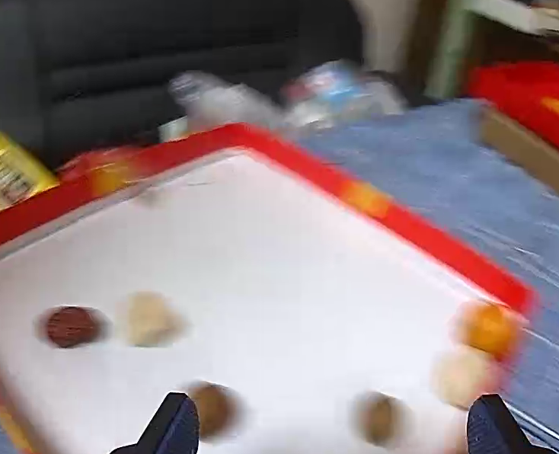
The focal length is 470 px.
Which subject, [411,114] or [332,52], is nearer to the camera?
[411,114]

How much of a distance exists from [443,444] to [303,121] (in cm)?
91.0

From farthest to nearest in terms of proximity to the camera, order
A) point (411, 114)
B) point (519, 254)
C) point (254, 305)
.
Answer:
1. point (411, 114)
2. point (519, 254)
3. point (254, 305)

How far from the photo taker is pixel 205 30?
3.518ft

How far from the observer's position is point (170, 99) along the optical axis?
1048mm

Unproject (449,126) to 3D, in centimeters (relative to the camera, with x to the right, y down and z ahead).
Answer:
(19.7, -12.2, 52.0)

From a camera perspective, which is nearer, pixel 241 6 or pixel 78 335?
pixel 78 335

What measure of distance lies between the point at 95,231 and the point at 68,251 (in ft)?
0.08

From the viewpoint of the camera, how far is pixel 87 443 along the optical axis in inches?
6.85

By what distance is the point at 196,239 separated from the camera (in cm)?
29.1

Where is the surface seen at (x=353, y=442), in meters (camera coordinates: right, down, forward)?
(0.033, 0.097, 0.195)

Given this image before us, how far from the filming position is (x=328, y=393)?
215 mm

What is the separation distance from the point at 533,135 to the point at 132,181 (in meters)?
0.42

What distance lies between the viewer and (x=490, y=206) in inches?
15.39

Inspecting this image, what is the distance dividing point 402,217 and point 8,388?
261 mm

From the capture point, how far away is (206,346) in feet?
0.74

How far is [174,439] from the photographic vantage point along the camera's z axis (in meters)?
0.09

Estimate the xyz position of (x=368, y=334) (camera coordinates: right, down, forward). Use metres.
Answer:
(0.049, 0.059, 0.249)

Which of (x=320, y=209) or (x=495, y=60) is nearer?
(x=320, y=209)

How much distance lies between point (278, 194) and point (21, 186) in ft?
1.77

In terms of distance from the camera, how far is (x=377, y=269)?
0.970 ft

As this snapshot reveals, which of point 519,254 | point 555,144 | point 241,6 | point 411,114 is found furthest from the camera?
point 241,6

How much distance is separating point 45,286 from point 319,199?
0.20 m
